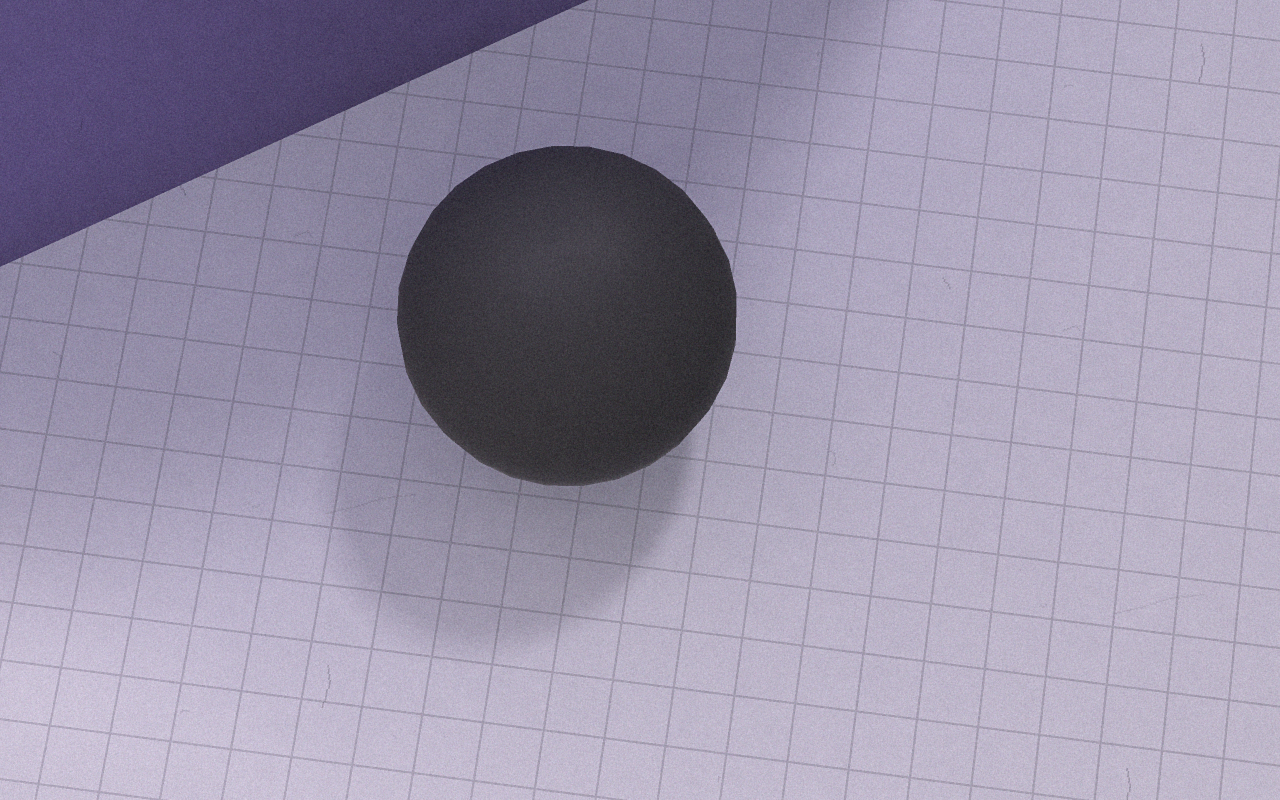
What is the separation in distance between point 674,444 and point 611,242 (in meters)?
0.047

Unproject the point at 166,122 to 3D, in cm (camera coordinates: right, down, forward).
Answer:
(-9.5, -5.6, 89.3)

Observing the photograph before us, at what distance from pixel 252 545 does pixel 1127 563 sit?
0.574 feet

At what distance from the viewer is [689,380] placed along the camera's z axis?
853 millimetres

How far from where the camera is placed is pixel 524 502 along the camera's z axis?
0.894 metres

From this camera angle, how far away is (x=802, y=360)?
2.968ft

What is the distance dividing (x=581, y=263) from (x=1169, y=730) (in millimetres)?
151

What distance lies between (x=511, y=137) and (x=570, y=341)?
9.6 centimetres

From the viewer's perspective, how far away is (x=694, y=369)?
85.3cm

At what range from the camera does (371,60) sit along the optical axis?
2.991 ft

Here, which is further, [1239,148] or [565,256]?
[1239,148]

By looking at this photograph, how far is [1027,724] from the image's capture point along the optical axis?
87.6cm

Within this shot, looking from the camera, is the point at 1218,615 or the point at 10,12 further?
the point at 1218,615

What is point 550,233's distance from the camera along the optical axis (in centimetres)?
84.3

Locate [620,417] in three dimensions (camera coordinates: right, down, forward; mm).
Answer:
(-4, 3, 848)

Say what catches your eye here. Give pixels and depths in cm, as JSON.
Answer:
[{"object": "ball", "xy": [567, 315], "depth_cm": 83.9}]

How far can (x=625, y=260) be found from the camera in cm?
84.3
